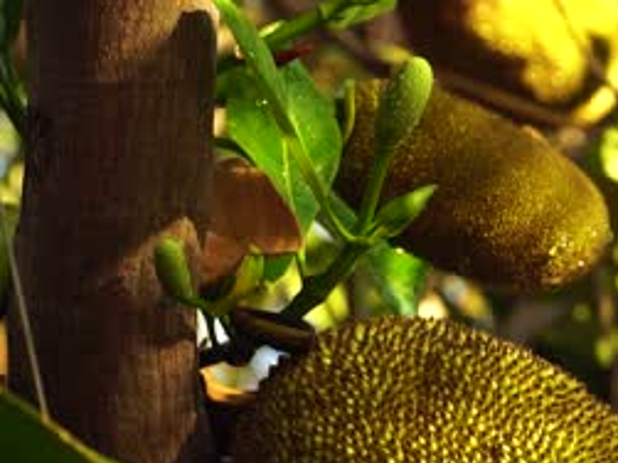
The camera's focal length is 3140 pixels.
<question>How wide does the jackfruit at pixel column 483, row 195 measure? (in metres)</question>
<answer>~0.104m</answer>
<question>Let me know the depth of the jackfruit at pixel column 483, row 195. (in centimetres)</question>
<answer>~205.7cm</answer>
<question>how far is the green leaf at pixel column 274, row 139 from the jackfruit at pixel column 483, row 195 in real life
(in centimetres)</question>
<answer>~21.0cm</answer>
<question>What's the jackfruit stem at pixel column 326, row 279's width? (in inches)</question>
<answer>~0.5in</answer>
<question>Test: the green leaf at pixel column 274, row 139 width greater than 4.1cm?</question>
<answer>Yes</answer>
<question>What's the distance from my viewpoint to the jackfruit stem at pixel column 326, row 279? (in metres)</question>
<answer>~1.866m</answer>
